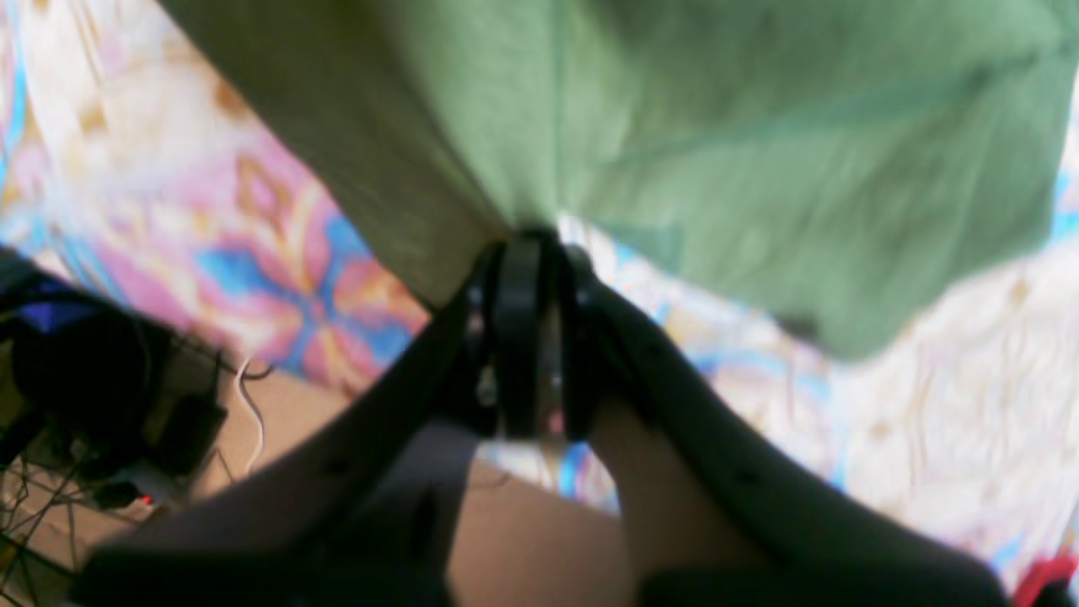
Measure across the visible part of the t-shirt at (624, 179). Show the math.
True size ≈ 17.1 cm
Opposite edges: (321, 179), (1054, 179)
Apparent size = 1054 - 321 = 733 px
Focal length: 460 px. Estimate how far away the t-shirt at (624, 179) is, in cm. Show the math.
Distance from the camera = focal length × true size / apparent size = 460 × 17.1 / 733 = 10.7 cm
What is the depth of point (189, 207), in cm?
10.3
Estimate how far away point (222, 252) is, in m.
0.108
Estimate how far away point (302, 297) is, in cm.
11.3
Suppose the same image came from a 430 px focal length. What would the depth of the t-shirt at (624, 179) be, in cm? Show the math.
Distance from the camera = focal length × true size / apparent size = 430 × 17.1 / 733 = 10.0 cm
